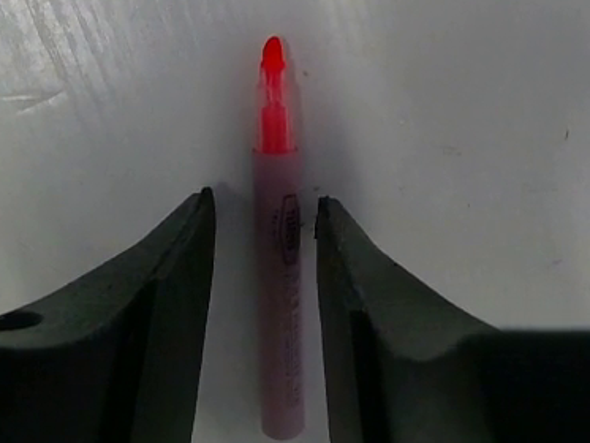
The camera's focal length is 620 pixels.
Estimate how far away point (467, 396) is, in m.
0.034
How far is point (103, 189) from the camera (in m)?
0.152
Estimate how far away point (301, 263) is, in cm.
15.9
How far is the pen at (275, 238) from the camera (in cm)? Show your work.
True span ≈ 1.1 cm
Edge pixels: (256, 239), (300, 238)
Apparent span = √((300 − 256)² + (239 − 238)²) = 44 px
Distance = focal length × true span ÷ apparent span = 620 × 1.1 ÷ 44 = 15.5 cm
